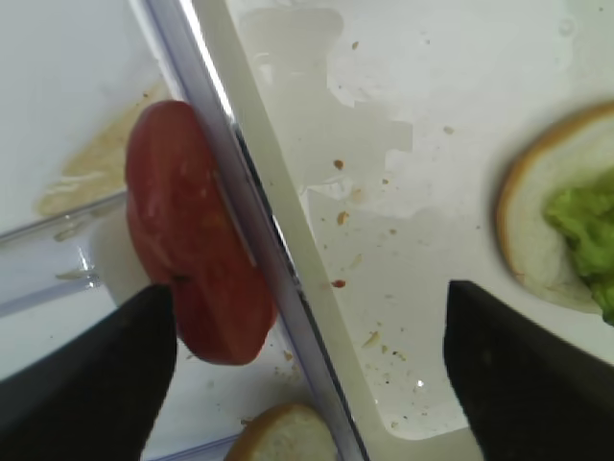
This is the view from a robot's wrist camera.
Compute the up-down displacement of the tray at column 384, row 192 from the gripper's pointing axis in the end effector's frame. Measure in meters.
It's 0.005 m up.

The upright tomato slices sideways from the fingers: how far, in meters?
0.035 m to the left, more or less.

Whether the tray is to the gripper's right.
Yes.

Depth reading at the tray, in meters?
The depth is 0.195 m.

